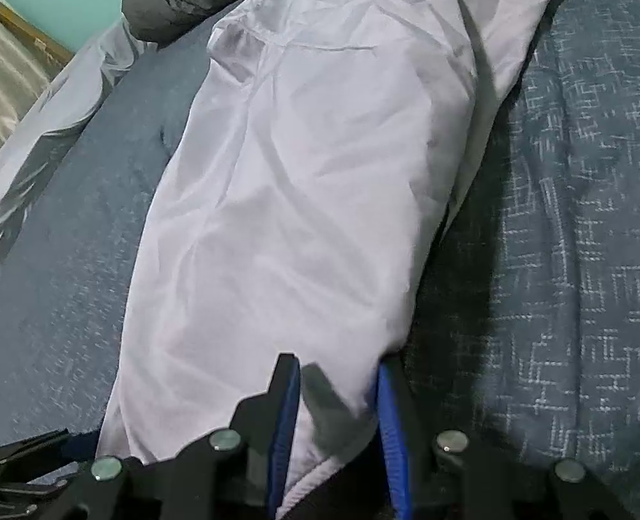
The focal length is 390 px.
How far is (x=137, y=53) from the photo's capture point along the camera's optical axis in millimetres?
1095

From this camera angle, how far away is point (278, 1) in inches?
12.39

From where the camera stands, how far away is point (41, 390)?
13.44 inches

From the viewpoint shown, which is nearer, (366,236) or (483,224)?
(366,236)

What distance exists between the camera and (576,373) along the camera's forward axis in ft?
0.406

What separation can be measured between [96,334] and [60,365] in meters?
0.076

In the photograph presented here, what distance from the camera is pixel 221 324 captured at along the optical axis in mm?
166

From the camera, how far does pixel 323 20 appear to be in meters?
0.246

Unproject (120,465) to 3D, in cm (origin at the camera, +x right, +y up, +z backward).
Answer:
(-4.3, -4.3, -6.7)

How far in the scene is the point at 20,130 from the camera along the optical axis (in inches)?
42.40

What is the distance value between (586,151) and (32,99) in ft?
6.509

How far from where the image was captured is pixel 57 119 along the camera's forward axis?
0.910 m

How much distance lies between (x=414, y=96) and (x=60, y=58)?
204.7 cm

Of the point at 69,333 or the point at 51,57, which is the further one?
the point at 51,57

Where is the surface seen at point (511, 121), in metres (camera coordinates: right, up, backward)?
(0.106, 0.078, -0.190)

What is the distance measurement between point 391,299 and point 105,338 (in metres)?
0.298

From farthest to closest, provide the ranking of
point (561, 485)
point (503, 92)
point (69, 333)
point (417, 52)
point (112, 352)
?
point (69, 333) → point (112, 352) → point (503, 92) → point (417, 52) → point (561, 485)

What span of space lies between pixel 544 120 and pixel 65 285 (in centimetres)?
52.6

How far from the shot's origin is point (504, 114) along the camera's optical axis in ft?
0.636

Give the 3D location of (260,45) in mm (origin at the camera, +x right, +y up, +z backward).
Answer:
(-53, 185, -300)

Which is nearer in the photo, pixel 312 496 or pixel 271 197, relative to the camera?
pixel 312 496

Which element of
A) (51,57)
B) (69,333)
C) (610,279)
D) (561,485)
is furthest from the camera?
(51,57)

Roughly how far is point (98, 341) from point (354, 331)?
11.74 inches
